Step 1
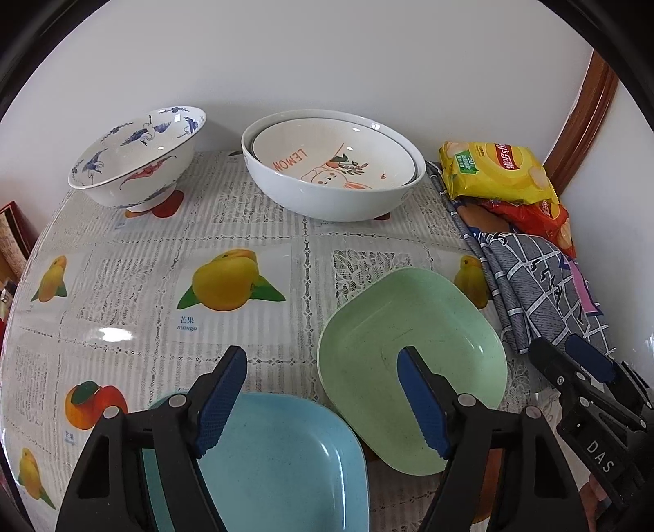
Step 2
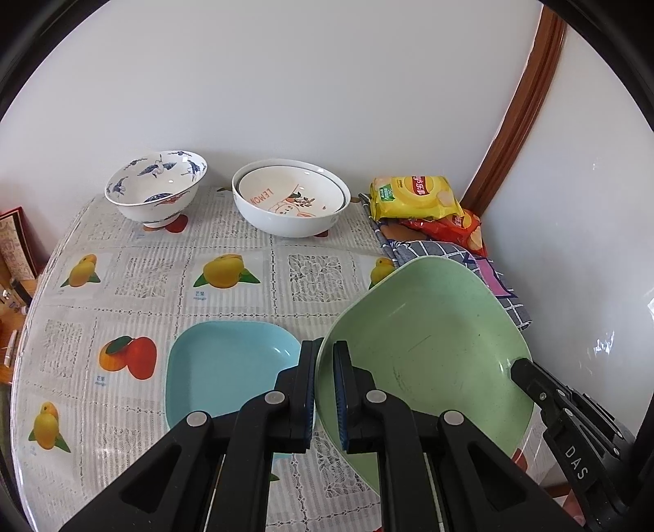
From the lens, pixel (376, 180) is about 48 cm away.
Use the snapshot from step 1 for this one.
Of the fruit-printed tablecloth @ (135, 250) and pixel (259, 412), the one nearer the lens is pixel (259, 412).
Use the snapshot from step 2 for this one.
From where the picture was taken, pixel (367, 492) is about 19 cm away.
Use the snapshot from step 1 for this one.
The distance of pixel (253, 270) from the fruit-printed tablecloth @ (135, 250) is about 14 cm.
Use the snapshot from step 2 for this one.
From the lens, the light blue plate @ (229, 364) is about 24 cm away.
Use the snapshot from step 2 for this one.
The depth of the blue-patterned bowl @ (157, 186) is 37 cm.
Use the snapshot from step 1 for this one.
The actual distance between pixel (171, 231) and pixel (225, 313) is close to 12 cm.
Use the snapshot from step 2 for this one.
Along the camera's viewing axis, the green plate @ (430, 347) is 14 cm out.
